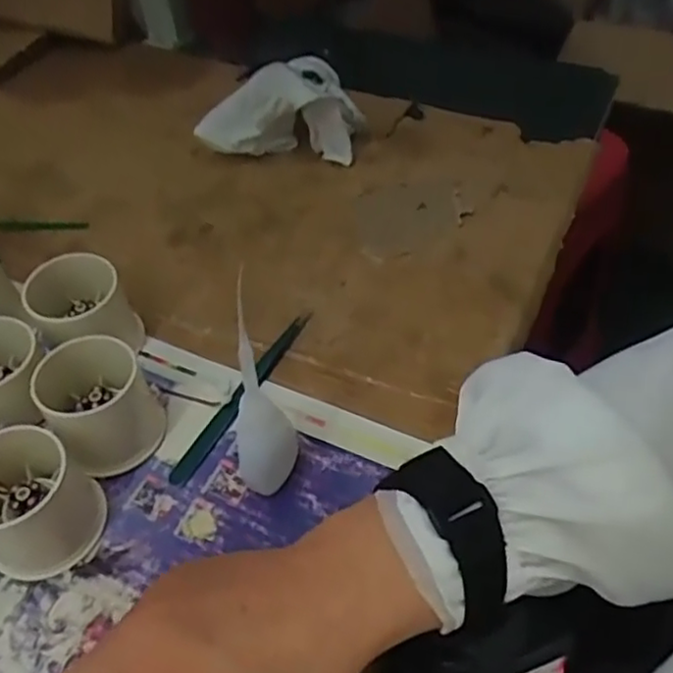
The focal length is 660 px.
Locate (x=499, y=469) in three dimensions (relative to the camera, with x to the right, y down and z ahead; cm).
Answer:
(6.6, 5.4, 26.8)

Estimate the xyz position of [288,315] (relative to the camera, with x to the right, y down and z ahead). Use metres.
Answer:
(-0.029, -0.013, 0.408)

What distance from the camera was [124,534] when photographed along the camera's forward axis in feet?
1.060

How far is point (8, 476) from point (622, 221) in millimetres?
1003

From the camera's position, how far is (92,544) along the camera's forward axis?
31.9cm

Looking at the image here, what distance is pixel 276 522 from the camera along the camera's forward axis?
32.4 cm

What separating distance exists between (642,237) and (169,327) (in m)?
0.952

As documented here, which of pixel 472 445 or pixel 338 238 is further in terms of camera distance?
pixel 338 238

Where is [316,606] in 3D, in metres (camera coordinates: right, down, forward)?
(-0.007, 0.094, 0.232)

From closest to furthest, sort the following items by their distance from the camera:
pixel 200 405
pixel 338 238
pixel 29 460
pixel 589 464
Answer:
1. pixel 589 464
2. pixel 29 460
3. pixel 200 405
4. pixel 338 238

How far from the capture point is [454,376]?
37.0 centimetres

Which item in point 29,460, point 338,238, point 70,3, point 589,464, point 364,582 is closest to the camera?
point 364,582

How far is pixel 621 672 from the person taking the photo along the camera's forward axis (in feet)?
1.019

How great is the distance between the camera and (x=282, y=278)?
16.92 inches

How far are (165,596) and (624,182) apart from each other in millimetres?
948

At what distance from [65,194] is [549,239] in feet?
1.131

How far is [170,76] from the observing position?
615 millimetres

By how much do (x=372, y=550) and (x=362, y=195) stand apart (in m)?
0.292

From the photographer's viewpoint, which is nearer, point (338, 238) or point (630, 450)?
point (630, 450)

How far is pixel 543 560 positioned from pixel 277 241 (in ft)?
0.895

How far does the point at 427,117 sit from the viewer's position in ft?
1.739

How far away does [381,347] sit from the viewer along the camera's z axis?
384 mm

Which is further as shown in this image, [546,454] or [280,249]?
[280,249]
